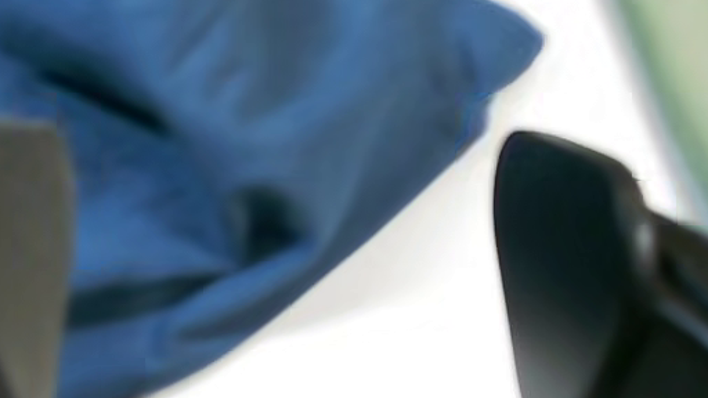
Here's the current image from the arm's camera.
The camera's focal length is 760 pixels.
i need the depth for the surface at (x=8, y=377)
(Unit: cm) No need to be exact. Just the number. 8
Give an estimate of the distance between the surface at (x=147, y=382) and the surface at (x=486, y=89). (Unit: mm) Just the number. 147
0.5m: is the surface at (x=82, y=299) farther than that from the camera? No.
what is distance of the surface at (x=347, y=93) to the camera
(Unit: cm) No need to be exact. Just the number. 23
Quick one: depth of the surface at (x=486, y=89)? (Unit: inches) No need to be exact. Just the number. 10
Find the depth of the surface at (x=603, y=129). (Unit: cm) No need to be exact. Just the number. 27
